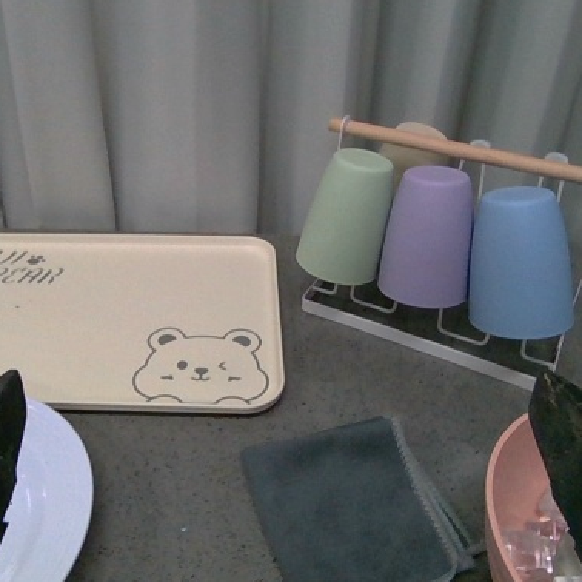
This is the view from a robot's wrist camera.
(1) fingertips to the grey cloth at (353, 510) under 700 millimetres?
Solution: Yes.
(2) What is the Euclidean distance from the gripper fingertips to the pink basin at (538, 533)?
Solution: The fingertips are 35.1 centimetres from the pink basin at (538, 533).
